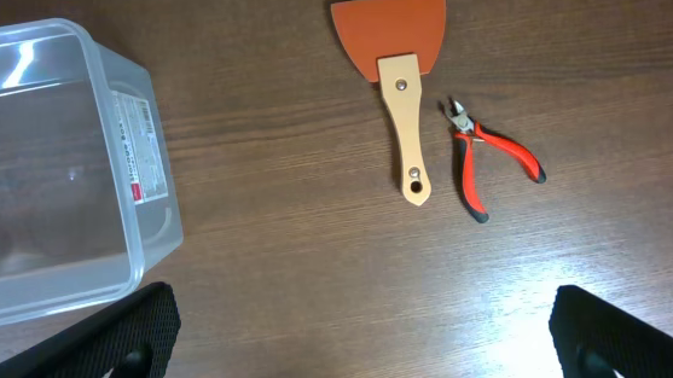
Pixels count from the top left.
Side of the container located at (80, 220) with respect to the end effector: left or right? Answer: Left.
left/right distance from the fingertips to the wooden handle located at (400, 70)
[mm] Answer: Right 33 mm.
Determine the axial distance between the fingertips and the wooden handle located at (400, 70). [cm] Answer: 26.5 cm.
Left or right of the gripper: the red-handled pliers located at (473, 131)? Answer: Right.
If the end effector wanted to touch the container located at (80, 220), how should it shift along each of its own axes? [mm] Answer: Left 254 mm, down 124 mm, forward 222 mm.
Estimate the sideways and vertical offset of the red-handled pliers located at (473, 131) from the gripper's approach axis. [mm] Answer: Right 98 mm, down 50 mm.
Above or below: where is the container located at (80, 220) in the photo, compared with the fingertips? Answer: Above.
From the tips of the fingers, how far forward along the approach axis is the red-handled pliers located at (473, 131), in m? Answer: 0.254 m.
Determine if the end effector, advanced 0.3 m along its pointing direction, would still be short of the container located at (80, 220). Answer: Nope.
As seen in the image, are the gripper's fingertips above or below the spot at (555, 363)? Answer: Above.
